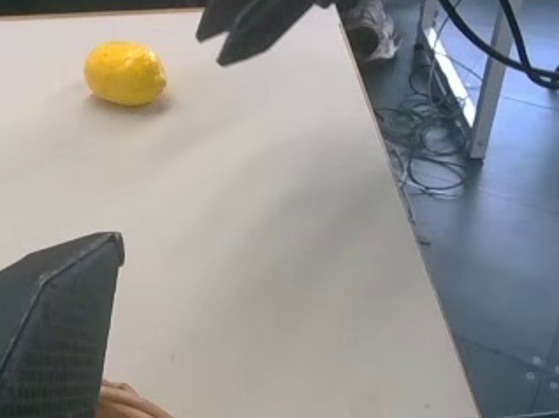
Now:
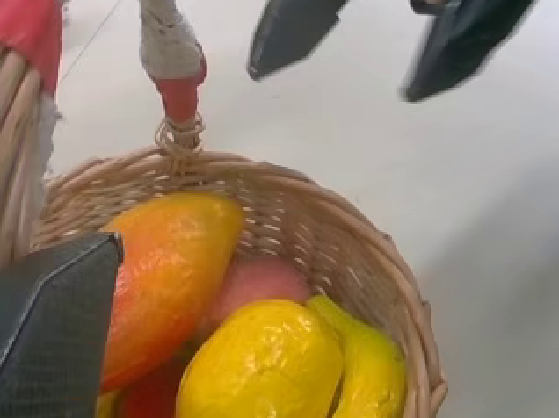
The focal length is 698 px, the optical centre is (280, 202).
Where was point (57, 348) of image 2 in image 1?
on the gripper
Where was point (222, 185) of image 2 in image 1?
hidden
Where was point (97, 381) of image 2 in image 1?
on the gripper
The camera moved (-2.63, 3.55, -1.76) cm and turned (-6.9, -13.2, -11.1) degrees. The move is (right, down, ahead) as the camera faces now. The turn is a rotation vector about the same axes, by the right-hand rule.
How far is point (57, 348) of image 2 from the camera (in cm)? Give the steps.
Match in image 1: it moves with the camera, so can't triangulate
Depth ≈ 7.5 cm
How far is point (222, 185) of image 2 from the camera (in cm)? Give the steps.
Match in image 1: hidden, so can't triangulate
Depth ≈ 30.6 cm
